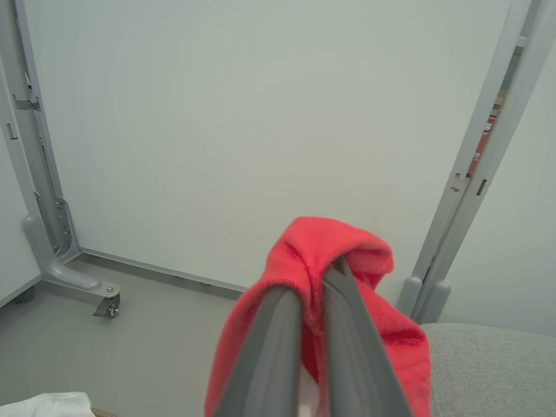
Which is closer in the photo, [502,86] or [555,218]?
[502,86]

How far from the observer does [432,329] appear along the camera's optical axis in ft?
1.354

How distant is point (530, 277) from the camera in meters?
0.582

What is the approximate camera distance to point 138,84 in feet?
2.077

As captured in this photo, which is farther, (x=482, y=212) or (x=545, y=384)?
(x=482, y=212)

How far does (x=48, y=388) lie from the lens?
60.1 cm

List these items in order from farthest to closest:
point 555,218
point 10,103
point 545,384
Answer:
point 10,103 > point 555,218 > point 545,384

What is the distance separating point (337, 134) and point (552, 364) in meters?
0.489

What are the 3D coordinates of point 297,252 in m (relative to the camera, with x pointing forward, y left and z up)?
(0.096, -0.007, -0.015)

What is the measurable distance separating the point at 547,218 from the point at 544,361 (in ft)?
1.113

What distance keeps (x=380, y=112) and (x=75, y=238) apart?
2.995 feet

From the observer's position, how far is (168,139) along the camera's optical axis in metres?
0.671

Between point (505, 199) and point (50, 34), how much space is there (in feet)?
3.379

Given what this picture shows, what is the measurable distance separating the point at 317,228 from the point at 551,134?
24.67 inches

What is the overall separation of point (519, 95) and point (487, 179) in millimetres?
160

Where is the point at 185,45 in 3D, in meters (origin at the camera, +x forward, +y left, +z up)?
(0.572, 0.182, 0.324)

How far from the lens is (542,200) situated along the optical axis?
20.34 inches

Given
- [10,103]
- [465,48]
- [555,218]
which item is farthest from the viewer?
[10,103]

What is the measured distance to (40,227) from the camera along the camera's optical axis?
725 mm

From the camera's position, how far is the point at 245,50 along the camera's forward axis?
21.60 inches

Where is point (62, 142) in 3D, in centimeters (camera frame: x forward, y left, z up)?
(75.0, 54.4, 16.8)

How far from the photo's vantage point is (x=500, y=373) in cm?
31.6

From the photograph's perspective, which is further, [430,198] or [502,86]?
[430,198]
